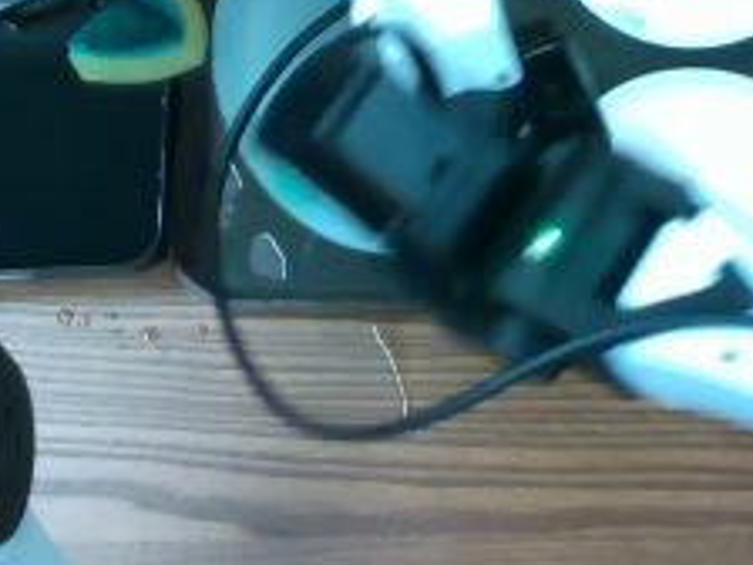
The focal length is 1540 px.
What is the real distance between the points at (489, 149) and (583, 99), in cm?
11.5
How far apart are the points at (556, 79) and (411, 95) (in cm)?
12.9
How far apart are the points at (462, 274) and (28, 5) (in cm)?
29.4
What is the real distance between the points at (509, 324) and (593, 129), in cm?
17.4
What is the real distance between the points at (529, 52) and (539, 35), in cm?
1.1
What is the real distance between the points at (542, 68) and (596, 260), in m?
0.168
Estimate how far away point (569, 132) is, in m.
0.685
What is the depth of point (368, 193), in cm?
57.0
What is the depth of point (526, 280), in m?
0.523
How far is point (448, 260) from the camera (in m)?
0.563
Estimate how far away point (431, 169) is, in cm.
55.8
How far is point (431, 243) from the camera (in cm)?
55.9
